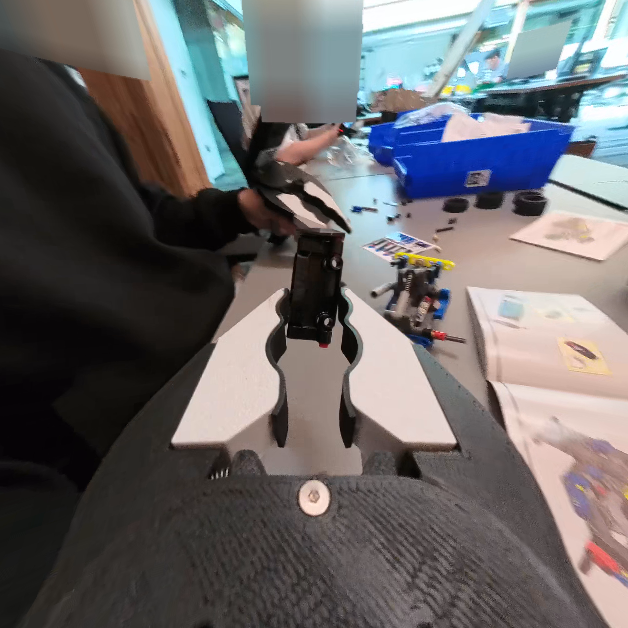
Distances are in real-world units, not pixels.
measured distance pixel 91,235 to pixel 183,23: 587 cm
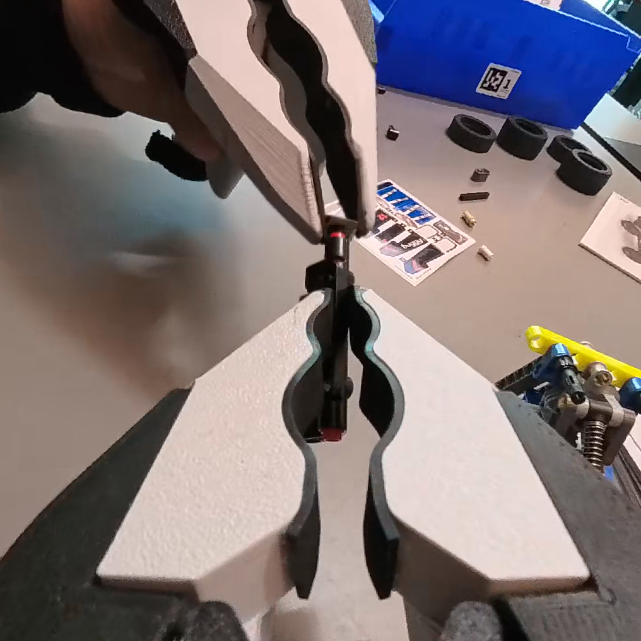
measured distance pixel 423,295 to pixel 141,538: 24 cm
